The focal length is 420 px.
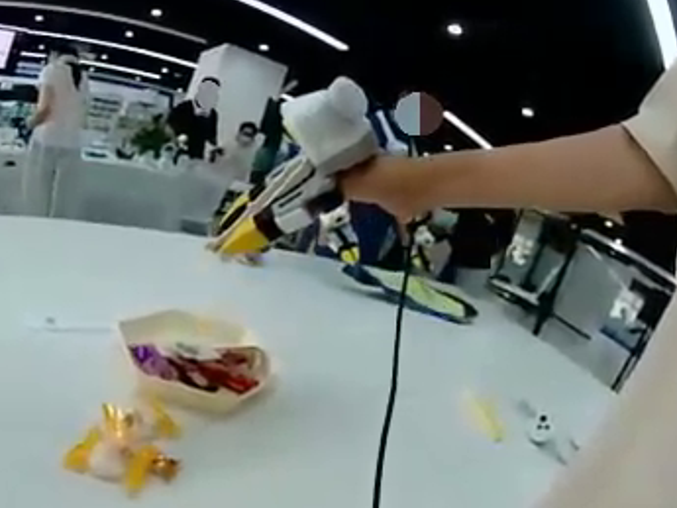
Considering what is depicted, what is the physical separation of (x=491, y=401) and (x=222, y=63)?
5.63m

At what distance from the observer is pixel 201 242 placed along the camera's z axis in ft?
3.67

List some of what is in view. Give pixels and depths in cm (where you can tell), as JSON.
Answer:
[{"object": "black cable", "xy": [383, 438]}, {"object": "container", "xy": [199, 354], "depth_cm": 50.3}]

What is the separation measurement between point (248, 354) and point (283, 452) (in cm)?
16.4

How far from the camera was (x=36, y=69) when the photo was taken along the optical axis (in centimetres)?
487.3

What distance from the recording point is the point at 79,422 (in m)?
0.32

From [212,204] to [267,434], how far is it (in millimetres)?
2241

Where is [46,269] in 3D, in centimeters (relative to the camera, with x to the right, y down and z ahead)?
(-50.6, 0.1, 60.1)

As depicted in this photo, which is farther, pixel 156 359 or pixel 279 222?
pixel 156 359

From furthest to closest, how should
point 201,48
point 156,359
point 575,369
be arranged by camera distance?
point 201,48
point 575,369
point 156,359

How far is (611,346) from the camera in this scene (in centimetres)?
420.0

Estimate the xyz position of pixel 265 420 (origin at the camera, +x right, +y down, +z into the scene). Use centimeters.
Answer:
(-8.2, 18.9, 44.2)

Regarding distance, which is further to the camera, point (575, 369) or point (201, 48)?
point (201, 48)

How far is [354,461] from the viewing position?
42.6 centimetres

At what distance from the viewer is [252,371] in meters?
0.51

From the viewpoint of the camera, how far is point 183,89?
580.2 centimetres

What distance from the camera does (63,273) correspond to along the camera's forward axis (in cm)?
61.6

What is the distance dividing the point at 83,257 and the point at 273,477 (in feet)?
2.01
